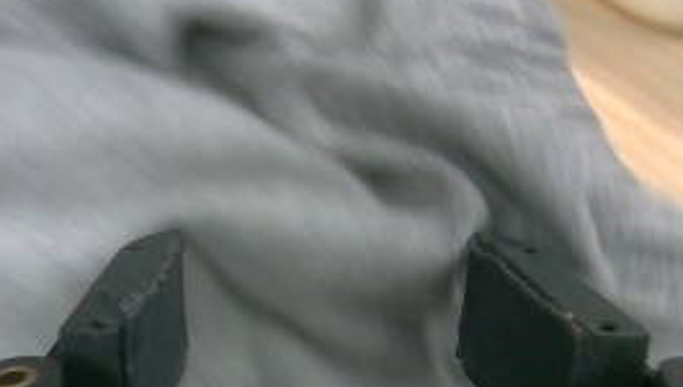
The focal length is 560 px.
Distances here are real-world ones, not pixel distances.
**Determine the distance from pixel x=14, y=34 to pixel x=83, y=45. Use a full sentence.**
In the real scene, pixel x=14, y=34 and pixel x=83, y=45 are separated by 1.8cm, point to point.

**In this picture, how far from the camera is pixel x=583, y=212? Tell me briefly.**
Pixel x=583, y=212 is at a depth of 12.4cm.

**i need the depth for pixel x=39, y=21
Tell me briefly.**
Pixel x=39, y=21 sits 13.8cm from the camera.

